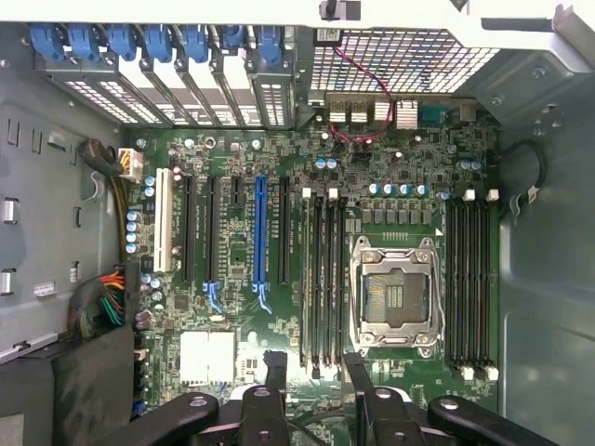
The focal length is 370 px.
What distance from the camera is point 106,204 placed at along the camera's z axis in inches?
11.72

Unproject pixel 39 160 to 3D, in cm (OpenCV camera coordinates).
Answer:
(-15.5, -4.0, 21.8)

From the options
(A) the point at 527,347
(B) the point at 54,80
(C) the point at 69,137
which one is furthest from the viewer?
(A) the point at 527,347

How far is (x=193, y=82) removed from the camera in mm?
227

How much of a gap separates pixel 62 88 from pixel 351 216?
0.754ft

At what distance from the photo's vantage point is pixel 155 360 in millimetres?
312

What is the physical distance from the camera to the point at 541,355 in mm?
263

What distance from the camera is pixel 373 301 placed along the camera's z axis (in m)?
0.312

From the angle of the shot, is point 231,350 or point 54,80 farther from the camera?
point 231,350

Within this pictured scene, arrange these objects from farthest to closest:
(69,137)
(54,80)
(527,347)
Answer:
(527,347)
(69,137)
(54,80)

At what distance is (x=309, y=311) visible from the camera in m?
0.313

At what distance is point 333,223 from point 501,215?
0.483ft

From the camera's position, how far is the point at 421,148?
32.1cm

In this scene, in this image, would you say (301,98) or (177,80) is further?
(301,98)

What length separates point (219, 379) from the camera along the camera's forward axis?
30.3 centimetres

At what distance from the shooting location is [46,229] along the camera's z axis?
0.742 ft

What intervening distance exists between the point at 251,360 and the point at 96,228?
0.544ft

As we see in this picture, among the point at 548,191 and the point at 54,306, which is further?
the point at 548,191

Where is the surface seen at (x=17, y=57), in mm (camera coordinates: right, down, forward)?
(-153, -93, 198)

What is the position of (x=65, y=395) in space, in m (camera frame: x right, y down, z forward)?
(-0.131, 0.095, 0.205)

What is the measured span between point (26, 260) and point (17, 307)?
2.6cm

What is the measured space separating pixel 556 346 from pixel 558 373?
0.059 ft

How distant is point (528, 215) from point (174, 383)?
0.321 metres
